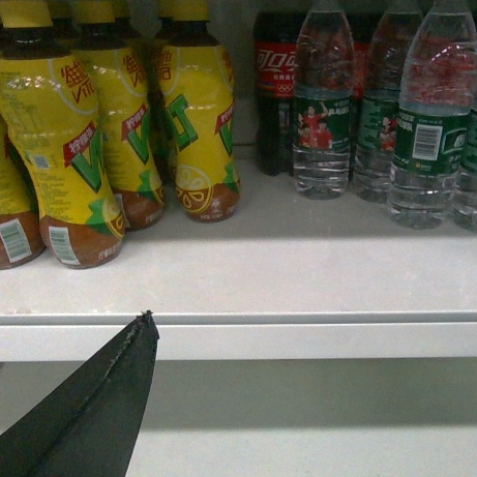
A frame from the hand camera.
Lining my fingers up with the red label at pixel (x=274, y=57) takes a sideways move of 2.0 cm to the left.
